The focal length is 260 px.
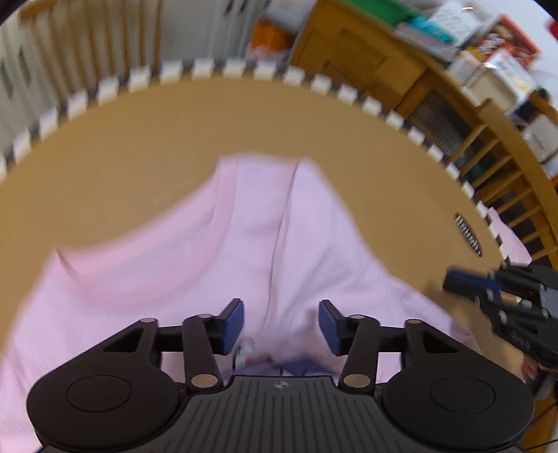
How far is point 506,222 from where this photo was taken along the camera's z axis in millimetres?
552

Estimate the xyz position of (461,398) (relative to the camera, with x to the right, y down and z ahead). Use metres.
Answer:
(0.044, 0.040, 0.046)

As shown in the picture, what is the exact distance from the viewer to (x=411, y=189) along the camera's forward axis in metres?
0.320

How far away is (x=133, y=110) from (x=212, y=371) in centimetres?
30.2

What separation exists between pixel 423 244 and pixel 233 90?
0.308 metres

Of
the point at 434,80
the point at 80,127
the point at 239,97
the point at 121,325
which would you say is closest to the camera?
the point at 121,325

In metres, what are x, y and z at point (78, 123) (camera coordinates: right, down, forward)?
(-0.245, -0.135, 0.212)

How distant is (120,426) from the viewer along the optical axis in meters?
0.038

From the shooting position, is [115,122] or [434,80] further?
[434,80]

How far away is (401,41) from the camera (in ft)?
1.685

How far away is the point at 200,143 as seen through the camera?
0.813 ft

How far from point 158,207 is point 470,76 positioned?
0.744 meters

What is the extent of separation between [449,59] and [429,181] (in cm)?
46.1

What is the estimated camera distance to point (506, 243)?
1.513 feet

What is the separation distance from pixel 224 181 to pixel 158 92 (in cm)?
17.0

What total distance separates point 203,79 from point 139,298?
0.285m

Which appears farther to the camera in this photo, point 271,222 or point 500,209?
point 500,209

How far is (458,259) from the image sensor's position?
0.988ft

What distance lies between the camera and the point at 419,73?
54.5cm

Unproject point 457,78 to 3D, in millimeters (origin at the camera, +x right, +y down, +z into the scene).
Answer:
(447, -419, 478)

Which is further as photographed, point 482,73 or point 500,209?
point 500,209

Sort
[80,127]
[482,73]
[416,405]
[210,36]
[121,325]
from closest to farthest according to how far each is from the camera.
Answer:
[416,405], [121,325], [80,127], [482,73], [210,36]

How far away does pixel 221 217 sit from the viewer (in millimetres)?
217
